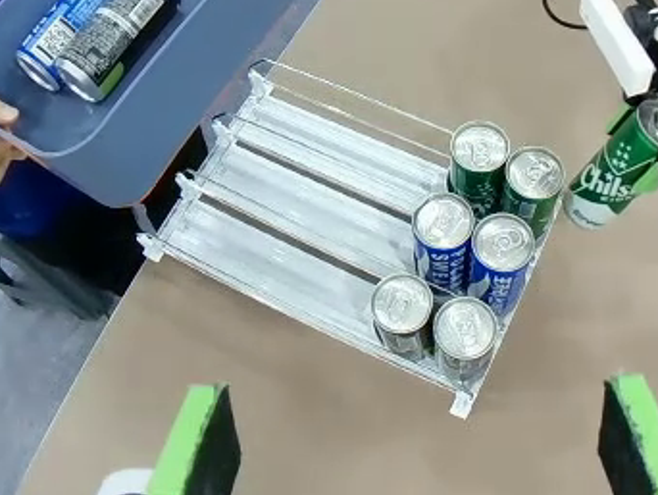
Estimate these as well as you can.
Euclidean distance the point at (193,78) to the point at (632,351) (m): 0.483
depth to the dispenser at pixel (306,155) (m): 0.761
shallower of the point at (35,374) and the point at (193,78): point at (193,78)
